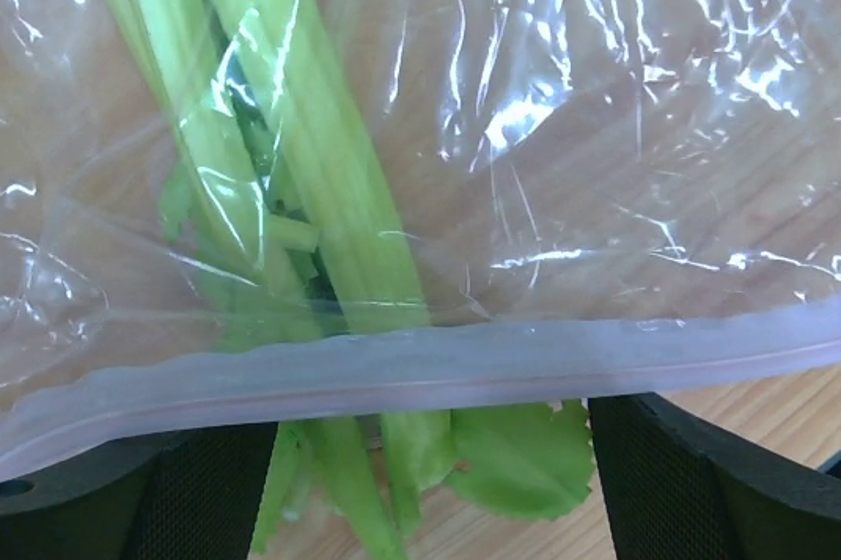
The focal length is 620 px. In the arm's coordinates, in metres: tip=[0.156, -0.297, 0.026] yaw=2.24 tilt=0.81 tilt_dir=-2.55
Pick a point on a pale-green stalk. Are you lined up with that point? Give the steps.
Pale-green stalk: at (319, 187)
Going straight down, the gripper lands at: (433, 386)
Gap right in the picture: about -0.027 m
Gap up in the picture: about 0.047 m
Picture right, in the arm's axes = (cos(yaw), sin(yaw)) = (cos(2.24), sin(2.24)) = (-0.620, 0.784)
Picture up, in the arm's axes = (-sin(yaw), cos(yaw)) = (-0.784, -0.620)
Move = gap right * picture right + gap up * picture up = -0.027 * (-0.620, 0.784) + 0.047 * (-0.784, -0.620) = (-0.020, -0.050) m
New position = tip + move = (0.156, -0.297) + (-0.020, -0.050) = (0.136, -0.347) m
Distance to move = sqrt((-0.020)^2 + (-0.050)^2) = 0.054 m
Lined up (within 0.02 m)? 0.054 >= 0.02, so no
